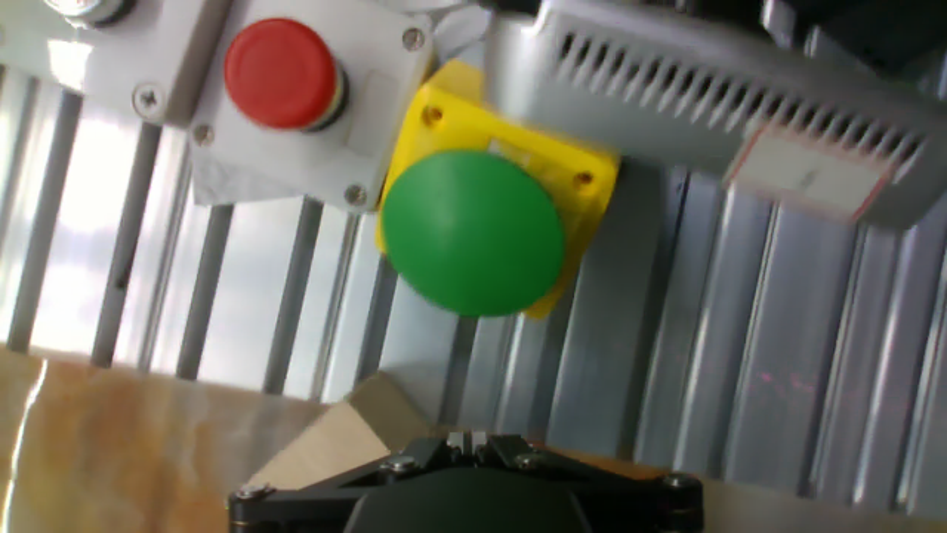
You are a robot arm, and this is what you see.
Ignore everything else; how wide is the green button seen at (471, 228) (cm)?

To fit around the green button seen at (471, 228), the fingers should spread 5.8 cm.

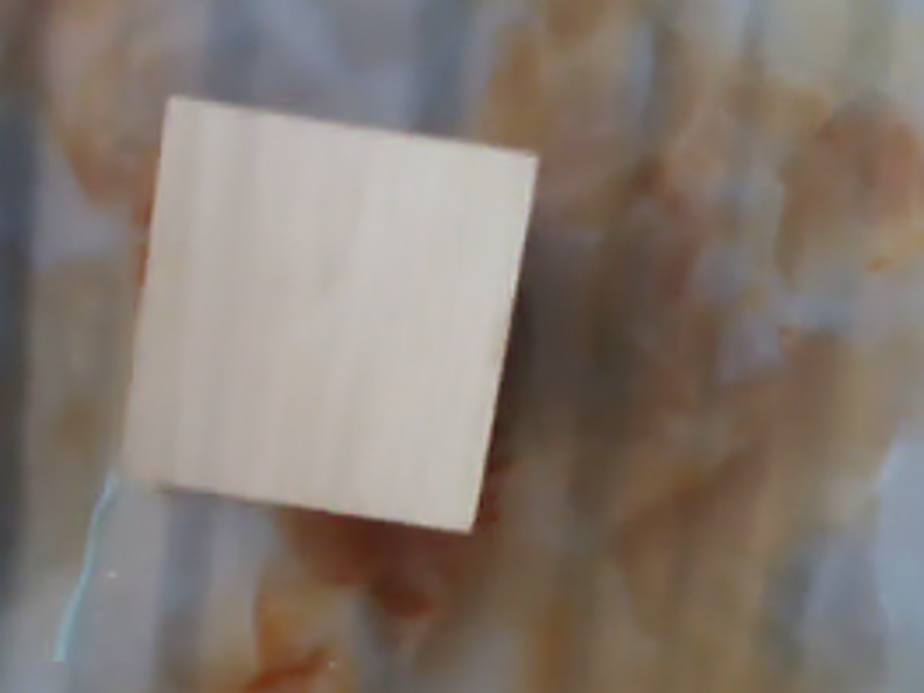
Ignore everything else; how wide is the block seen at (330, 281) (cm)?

To fit around the block seen at (330, 281), the fingers should spread 5.8 cm.

